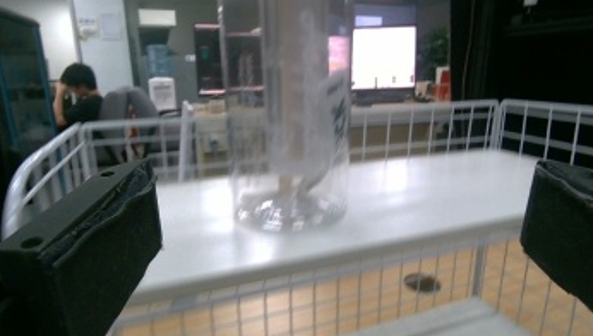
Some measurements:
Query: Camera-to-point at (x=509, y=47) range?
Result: The distance from the camera to the point at (x=509, y=47) is 1.38 m.
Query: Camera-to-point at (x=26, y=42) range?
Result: The distance from the camera to the point at (x=26, y=42) is 1.42 m.
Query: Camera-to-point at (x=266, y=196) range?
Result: The distance from the camera to the point at (x=266, y=196) is 0.23 m.
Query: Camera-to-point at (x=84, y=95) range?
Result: The distance from the camera to the point at (x=84, y=95) is 2.89 m.
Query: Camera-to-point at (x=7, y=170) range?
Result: The distance from the camera to the point at (x=7, y=170) is 1.15 m.
